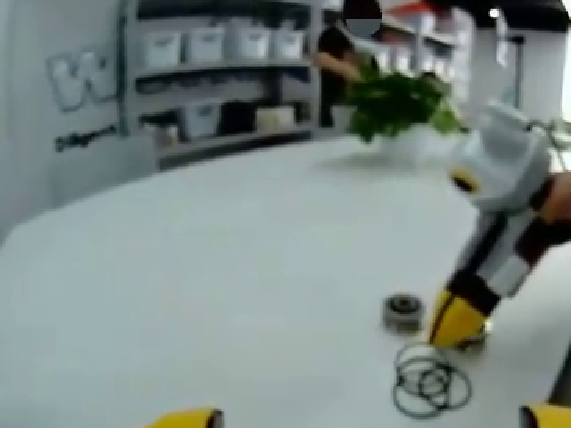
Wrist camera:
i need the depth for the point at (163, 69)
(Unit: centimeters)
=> Roughly 188 cm from the viewpoint.
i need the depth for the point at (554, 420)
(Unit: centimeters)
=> Maybe 6 cm.
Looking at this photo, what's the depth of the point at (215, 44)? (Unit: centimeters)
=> Roughly 203 cm.
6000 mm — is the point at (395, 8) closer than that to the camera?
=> yes
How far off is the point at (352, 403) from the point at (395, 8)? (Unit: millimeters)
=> approx 4205 mm
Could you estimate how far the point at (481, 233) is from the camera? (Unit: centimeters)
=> About 26 cm.
